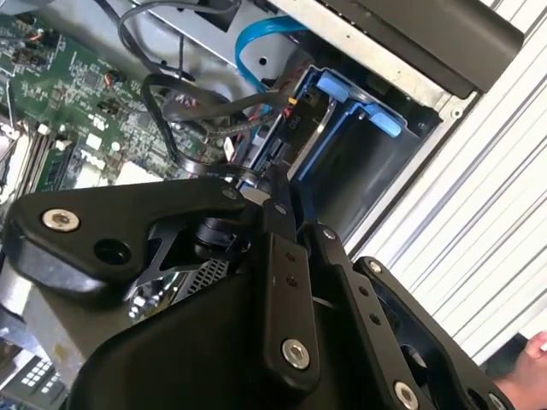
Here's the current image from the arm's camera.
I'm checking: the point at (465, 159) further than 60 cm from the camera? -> no
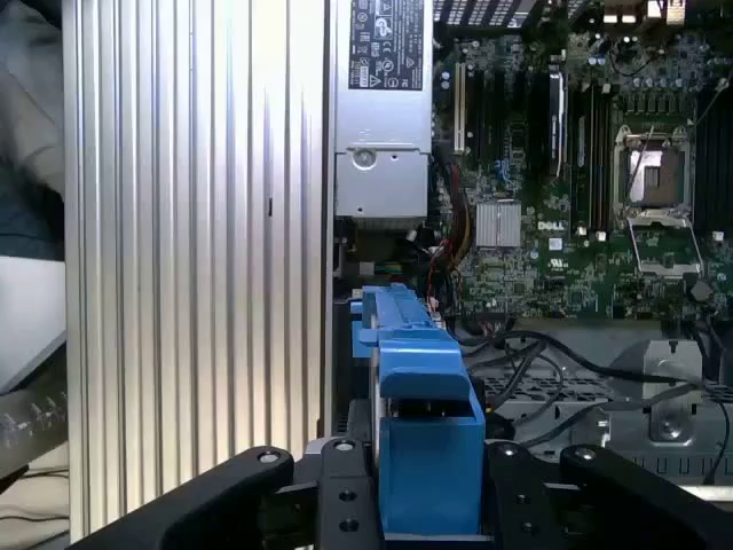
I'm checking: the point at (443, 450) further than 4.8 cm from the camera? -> yes
